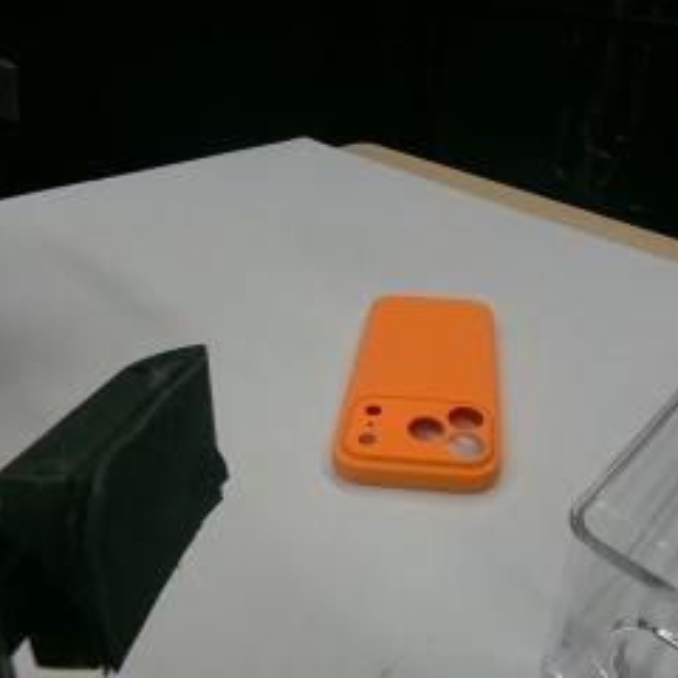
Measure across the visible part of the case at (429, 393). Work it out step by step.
Real span ≈ 7.4 cm
Edges: (350, 387), (499, 400)
Apparent span = √((499 - 350)² + (400 - 387)²) = 150 px
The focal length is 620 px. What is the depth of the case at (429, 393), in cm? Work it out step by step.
Depth = focal length × real span / apparent span = 620 × 7.4 / 150 = 30.6 cm
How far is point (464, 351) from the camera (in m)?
0.34
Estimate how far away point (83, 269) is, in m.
0.42
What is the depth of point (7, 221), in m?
0.49
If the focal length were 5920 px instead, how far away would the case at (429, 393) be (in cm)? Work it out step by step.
Depth = focal length × real span / apparent span = 5920 × 7.4 / 150 = 292.1 cm
